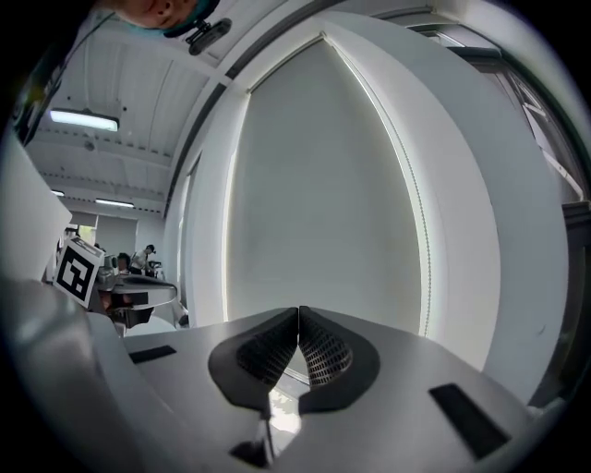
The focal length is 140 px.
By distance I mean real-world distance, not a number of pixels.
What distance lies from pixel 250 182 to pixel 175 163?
2.522 meters

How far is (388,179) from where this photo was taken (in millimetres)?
267

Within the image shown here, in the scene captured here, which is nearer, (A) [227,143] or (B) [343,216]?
(B) [343,216]

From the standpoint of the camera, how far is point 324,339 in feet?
0.243

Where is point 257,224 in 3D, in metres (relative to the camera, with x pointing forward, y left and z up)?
(0.547, 0.156, 0.053)

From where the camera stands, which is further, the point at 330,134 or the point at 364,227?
the point at 330,134

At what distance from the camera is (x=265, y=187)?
0.540 m

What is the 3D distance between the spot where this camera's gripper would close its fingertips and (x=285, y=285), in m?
0.335

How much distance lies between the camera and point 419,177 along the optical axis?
0.722ft

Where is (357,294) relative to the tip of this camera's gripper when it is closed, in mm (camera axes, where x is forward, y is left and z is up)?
(182, -147, -76)

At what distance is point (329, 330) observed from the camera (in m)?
0.072

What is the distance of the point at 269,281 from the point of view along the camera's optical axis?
0.474 metres

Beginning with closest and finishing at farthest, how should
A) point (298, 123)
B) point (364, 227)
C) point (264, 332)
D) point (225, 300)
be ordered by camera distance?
1. point (264, 332)
2. point (364, 227)
3. point (298, 123)
4. point (225, 300)

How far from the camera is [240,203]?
652 millimetres

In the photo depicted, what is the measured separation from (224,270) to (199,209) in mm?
350

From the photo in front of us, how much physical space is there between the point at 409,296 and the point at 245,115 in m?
1.383

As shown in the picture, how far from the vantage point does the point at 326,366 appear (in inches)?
2.69

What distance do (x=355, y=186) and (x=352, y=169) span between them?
50 millimetres

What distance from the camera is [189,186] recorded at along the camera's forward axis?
185.2 cm

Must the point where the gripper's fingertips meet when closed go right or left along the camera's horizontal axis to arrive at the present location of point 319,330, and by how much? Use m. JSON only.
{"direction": "right", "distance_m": 0.022}

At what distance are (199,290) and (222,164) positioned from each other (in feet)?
2.407

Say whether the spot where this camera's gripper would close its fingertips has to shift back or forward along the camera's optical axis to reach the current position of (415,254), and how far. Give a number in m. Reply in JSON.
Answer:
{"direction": "forward", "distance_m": 0.117}

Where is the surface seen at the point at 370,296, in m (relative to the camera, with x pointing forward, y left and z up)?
(0.270, -0.162, -0.128)

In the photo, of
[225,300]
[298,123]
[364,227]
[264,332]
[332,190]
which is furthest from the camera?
[225,300]

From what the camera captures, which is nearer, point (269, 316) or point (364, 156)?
point (269, 316)

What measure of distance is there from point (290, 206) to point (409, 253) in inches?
13.72

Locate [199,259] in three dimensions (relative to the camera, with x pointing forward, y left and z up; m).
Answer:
(0.609, 0.484, -0.109)
